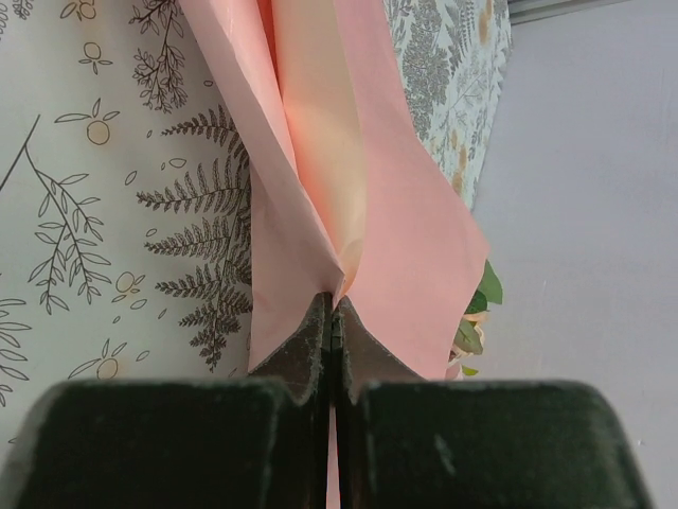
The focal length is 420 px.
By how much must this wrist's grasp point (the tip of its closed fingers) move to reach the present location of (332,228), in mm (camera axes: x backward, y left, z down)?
(-1, 0, -27)

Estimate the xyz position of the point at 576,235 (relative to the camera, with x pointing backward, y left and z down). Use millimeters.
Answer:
(-467, -272, -23)

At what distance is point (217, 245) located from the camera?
0.197m

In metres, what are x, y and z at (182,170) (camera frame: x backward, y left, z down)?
(-0.177, 0.066, -0.037)

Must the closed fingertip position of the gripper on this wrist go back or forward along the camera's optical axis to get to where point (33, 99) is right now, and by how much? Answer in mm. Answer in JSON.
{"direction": "back", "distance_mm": 20}

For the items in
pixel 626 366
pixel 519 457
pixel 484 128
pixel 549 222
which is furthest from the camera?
pixel 484 128

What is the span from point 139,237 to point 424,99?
307mm

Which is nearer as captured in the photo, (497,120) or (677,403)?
(677,403)

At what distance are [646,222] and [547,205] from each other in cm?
10.1

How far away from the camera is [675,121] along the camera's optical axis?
0.478 metres

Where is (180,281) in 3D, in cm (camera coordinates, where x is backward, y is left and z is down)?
(-18.1, 6.9, 1.1)

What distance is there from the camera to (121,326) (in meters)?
0.160

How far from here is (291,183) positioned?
14.1cm

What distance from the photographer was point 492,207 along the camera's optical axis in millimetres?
534

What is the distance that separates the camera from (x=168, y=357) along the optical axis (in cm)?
17.9

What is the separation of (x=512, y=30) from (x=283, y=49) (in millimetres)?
662

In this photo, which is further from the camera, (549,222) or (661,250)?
(549,222)

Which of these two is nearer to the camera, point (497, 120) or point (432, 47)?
point (432, 47)

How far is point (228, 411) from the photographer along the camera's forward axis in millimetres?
32

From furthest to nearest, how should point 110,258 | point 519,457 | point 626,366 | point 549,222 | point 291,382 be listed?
point 549,222
point 626,366
point 110,258
point 291,382
point 519,457

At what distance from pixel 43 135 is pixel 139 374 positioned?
95 mm

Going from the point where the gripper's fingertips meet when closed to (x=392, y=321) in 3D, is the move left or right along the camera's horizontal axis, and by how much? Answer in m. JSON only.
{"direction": "right", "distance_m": 0.031}

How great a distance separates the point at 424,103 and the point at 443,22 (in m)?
0.095

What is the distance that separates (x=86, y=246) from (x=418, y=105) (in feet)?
1.021

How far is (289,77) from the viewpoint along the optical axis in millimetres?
160

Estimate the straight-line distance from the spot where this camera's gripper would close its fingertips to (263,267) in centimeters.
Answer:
4.3

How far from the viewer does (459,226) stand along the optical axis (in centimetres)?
27.6
